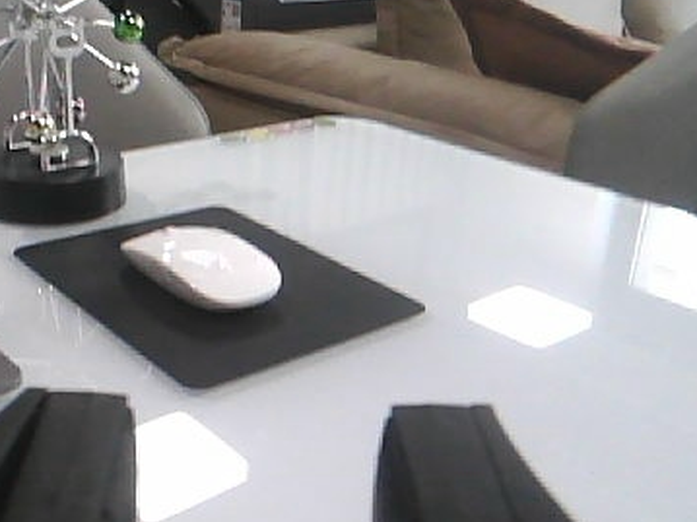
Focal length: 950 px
Q1. Camera distance of the spot at [521, 342]? A rough figure will do.
A1. ~54 centimetres

Q2. Where along the depth axis is the spot at [132, 400], counting from the camera? A rough figure will do.
A2. ~45 centimetres

Q3. I need to know which is nearer the camera, the spot at [567, 202] or the spot at [688, 326].
A3. the spot at [688, 326]

Q4. Quick one: the spot at [664, 503] or the spot at [404, 229], which is farther out from the camera?
A4. the spot at [404, 229]

Q5. Please report the distance between the lens and the spot at [200, 218]. A rough figure will do.
A5. ~68 centimetres

Q6. Not the pixel distance, the real one: how far is the spot at [132, 400] from the spot at [404, 229]? A rough figure will do.
A6. ~30 centimetres

